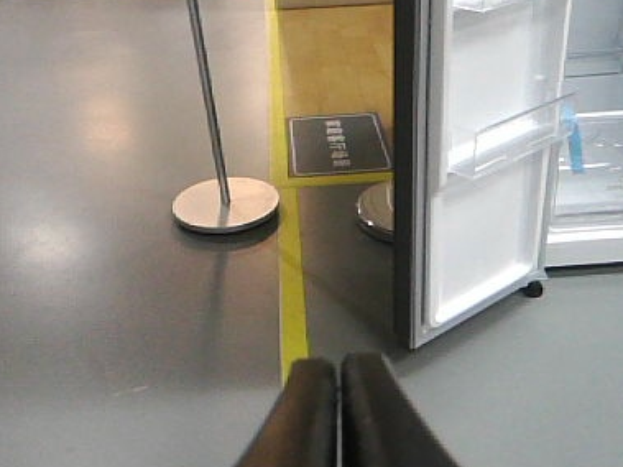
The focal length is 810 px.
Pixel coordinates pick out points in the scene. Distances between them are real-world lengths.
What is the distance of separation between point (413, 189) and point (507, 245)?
33.0 cm

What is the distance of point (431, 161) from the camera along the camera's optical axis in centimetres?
127.8

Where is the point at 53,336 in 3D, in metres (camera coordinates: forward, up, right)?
(1.667, -0.207, -0.520)

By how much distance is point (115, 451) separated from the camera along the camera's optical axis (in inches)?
54.01

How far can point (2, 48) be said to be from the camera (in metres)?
3.464

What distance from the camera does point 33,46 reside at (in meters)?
3.462

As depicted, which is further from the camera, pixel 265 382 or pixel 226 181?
pixel 226 181

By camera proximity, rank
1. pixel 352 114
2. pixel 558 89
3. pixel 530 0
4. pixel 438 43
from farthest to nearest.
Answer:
pixel 352 114 > pixel 558 89 > pixel 530 0 > pixel 438 43

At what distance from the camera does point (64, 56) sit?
10.878 feet

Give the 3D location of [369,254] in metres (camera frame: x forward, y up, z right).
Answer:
(1.856, -0.048, 0.131)

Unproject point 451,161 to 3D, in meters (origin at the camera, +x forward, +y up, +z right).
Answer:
(1.309, 0.116, 0.227)

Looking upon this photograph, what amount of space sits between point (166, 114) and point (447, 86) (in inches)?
64.05

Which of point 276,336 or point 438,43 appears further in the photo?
point 276,336

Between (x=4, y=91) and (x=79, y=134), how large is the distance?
58.9 cm

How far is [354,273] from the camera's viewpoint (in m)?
1.790

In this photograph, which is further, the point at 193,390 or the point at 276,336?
the point at 276,336

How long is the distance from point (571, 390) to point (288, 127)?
54.44 inches

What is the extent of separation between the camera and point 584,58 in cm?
194.9

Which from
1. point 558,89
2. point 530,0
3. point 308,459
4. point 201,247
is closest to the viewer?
point 308,459

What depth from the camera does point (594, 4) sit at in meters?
1.893

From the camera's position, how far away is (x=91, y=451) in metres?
1.376

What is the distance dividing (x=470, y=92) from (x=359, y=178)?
92.4 cm

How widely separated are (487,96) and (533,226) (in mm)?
353
